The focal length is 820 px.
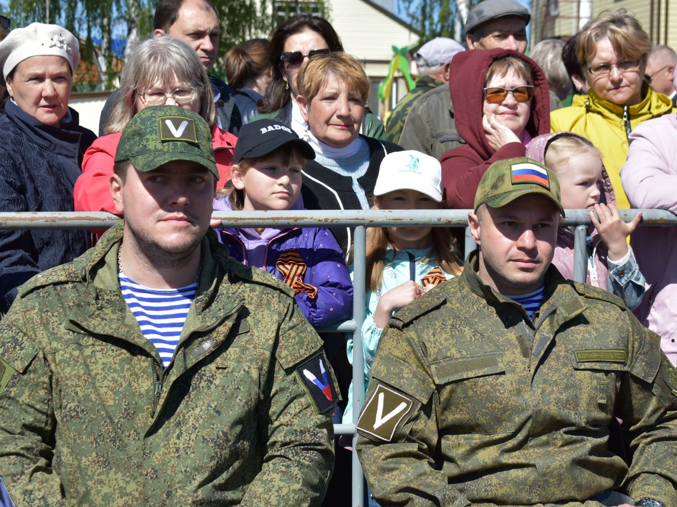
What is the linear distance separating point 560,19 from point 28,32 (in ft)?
81.1

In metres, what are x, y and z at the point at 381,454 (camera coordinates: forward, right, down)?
(2.75, 0.14, 0.67)

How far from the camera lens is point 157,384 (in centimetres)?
256

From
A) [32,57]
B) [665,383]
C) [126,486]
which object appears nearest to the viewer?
[126,486]

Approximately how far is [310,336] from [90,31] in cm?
1789

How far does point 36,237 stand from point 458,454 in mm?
2037

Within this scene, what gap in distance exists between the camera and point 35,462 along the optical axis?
2.54 meters

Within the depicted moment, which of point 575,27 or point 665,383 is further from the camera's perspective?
point 575,27

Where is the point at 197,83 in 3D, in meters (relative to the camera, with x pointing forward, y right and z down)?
(3.90, -0.67, -0.81)

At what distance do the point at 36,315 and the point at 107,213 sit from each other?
699 millimetres

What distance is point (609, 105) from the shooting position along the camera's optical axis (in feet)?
15.1

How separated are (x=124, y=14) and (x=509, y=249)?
58.4 ft

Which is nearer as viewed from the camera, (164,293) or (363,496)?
(164,293)

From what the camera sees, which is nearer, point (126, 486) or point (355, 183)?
point (126, 486)

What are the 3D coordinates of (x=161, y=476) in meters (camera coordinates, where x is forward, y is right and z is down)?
(2.51, -0.54, 0.68)

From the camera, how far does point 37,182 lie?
3728mm

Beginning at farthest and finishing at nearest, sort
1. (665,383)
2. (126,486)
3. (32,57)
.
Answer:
(32,57), (665,383), (126,486)

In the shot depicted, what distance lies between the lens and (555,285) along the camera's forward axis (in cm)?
300

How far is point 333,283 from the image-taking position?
136 inches

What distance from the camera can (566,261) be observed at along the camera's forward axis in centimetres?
361

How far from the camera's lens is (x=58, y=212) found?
325 centimetres

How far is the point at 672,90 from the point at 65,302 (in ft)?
23.3

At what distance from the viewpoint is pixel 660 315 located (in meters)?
3.63
